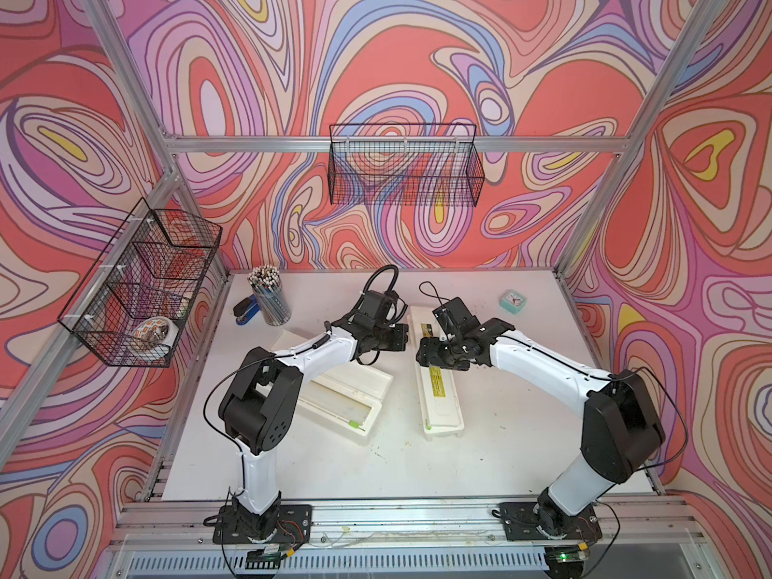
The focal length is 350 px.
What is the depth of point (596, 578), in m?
0.69
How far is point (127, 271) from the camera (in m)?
0.75
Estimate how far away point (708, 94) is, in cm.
71.4
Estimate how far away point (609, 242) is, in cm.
103.1
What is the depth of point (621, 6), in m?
0.72
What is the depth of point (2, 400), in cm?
52.9
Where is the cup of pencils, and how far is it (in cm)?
(265, 280), 95.3 cm
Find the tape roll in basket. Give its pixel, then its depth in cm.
(155, 330), 74.3 cm
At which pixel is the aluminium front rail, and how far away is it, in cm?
(410, 541), 73.6 cm
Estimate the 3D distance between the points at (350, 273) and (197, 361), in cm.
56.3
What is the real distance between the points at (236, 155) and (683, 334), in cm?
115.3
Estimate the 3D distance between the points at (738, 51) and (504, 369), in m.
0.73
